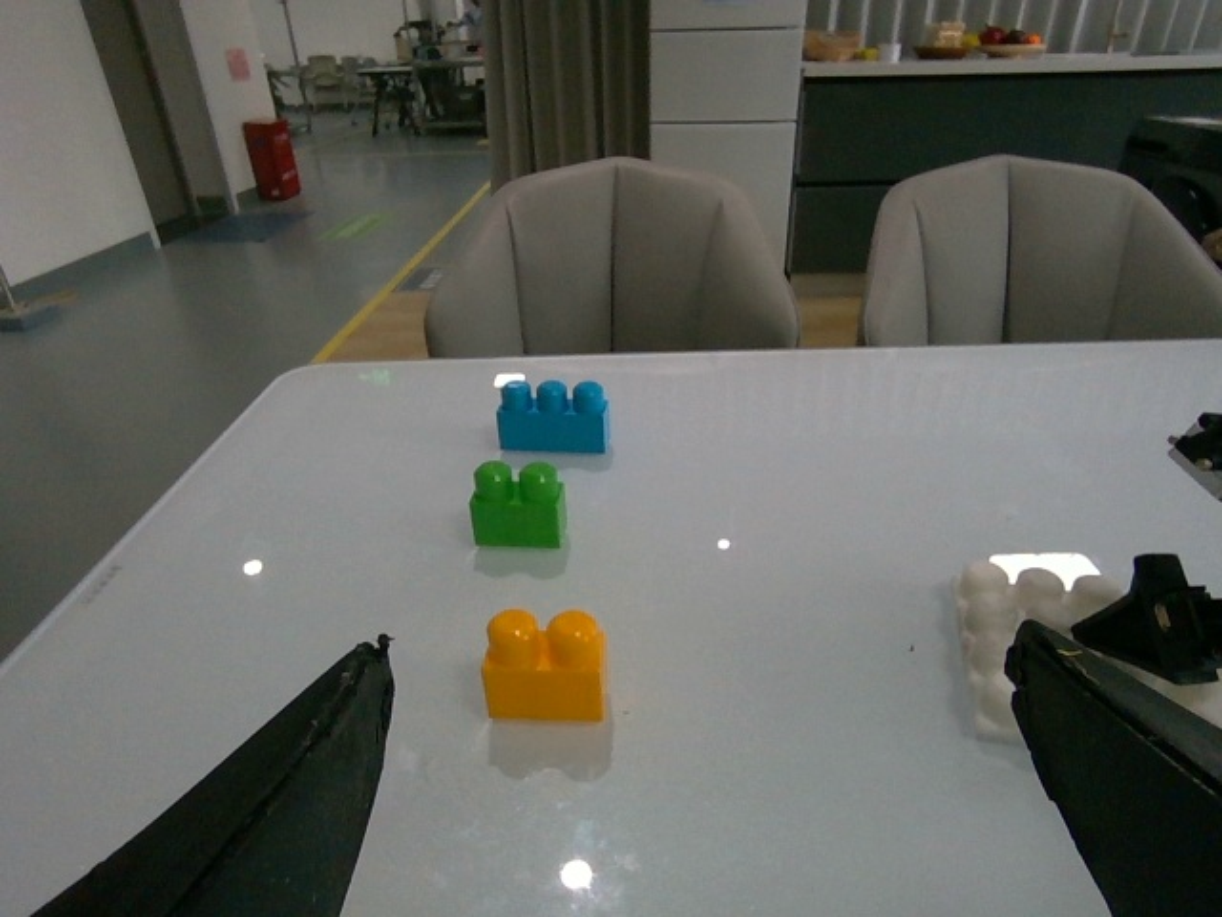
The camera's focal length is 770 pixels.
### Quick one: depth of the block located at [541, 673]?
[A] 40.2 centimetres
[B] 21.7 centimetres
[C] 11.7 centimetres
A

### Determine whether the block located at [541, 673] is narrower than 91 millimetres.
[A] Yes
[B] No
A

